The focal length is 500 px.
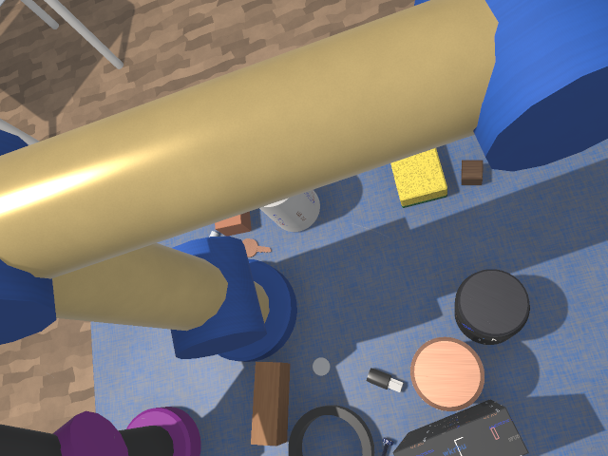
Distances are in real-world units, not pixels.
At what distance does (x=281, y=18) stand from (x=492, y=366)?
4.472ft

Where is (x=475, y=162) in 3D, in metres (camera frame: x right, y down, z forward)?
(0.207, -0.079, 0.606)

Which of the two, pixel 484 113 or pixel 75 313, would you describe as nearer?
pixel 484 113

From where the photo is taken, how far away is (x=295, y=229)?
653mm

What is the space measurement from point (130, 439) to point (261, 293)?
0.688 ft

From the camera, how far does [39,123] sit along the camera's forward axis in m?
1.768

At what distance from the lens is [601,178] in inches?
23.04

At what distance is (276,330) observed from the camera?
0.603 meters

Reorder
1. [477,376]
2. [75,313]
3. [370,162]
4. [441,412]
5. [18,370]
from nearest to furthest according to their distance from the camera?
1. [370,162]
2. [75,313]
3. [477,376]
4. [441,412]
5. [18,370]

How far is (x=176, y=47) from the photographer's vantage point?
5.555 feet

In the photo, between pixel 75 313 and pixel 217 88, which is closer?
pixel 217 88

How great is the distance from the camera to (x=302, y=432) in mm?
584

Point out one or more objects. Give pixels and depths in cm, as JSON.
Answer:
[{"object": "coin", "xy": [321, 366], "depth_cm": 61.0}, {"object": "jar", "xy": [491, 307], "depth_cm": 48.7}, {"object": "plug", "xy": [384, 380], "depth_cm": 57.4}, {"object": "box", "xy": [466, 435], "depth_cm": 39.9}]

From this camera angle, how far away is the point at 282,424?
0.585 metres

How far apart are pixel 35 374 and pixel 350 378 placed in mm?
1256

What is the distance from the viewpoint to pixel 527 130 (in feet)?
0.795

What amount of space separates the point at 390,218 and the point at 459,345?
217mm

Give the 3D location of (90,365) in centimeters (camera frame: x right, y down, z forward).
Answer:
(-61.5, 39.6, 144.6)
